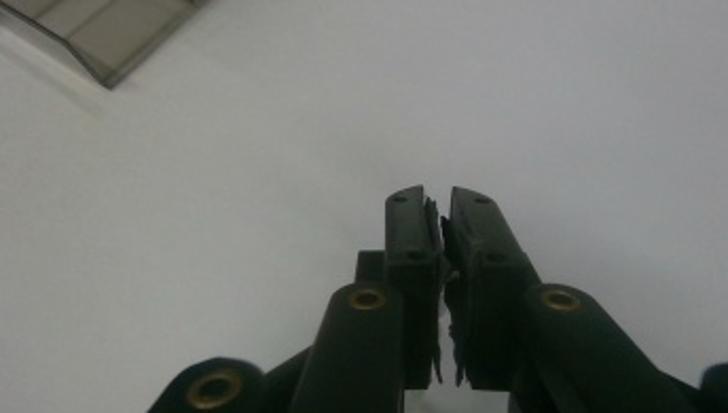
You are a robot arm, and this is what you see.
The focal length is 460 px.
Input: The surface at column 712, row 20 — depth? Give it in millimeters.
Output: about 213 millimeters
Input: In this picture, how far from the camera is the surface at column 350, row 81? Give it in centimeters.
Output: about 21.8 centimeters
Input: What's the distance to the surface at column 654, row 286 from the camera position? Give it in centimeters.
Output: about 15.8 centimeters
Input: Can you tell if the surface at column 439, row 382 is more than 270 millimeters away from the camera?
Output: no
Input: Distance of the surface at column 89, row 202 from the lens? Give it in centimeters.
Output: about 20.1 centimeters
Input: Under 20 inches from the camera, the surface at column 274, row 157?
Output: yes
